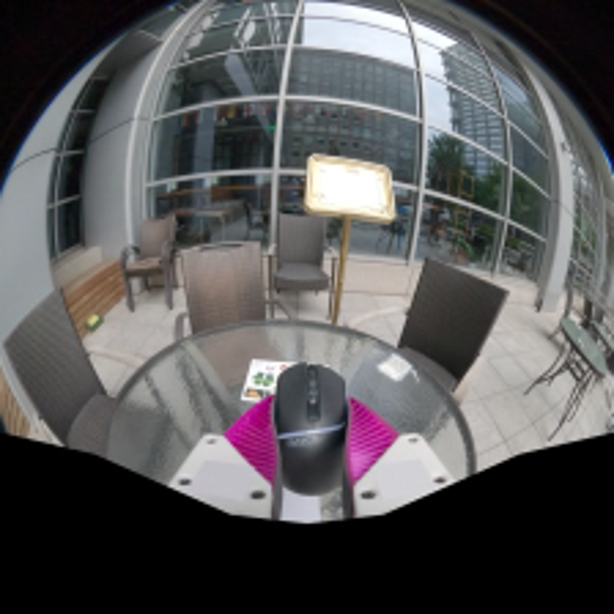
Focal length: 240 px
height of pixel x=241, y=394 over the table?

about 0.0 centimeters

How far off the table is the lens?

about 45.6 centimeters

